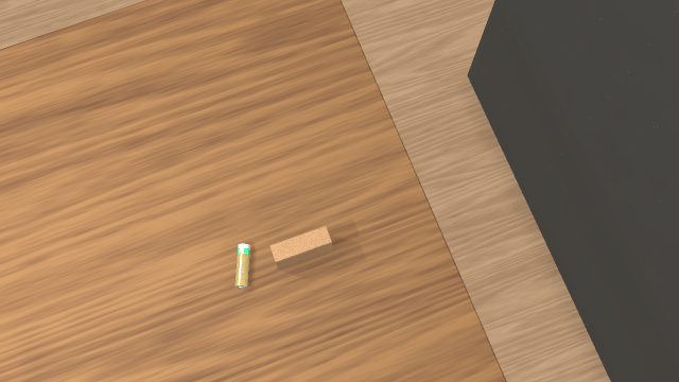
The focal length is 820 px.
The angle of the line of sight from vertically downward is 16°.
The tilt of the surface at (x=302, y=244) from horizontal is 1°.
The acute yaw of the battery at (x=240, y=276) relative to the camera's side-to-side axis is 87°.
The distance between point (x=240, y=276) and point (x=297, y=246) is 3.1 in.
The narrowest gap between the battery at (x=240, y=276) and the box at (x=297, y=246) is 1.0 in.
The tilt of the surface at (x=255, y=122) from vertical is 90°.
